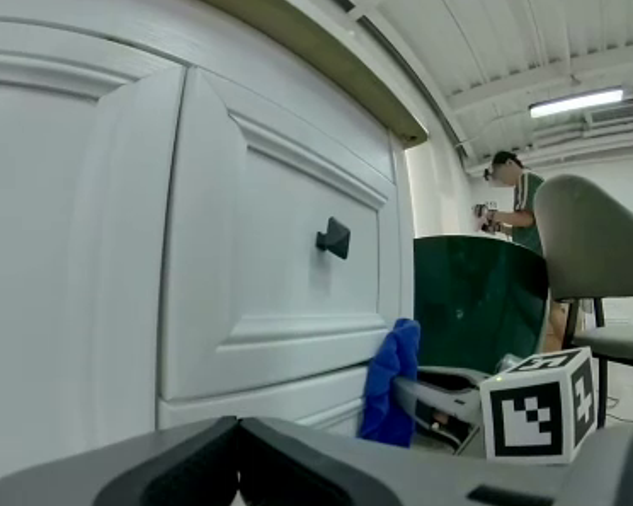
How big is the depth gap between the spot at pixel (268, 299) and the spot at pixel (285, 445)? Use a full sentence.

From the camera, the spot at pixel (268, 299) is more distant than the spot at pixel (285, 445) by 0.107m.

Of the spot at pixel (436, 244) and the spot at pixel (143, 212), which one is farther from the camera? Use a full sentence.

Measured from the camera, the farther of the spot at pixel (143, 212) and the spot at pixel (436, 244) is the spot at pixel (436, 244).

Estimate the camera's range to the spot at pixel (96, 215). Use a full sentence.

The spot at pixel (96, 215) is at a depth of 0.098m.

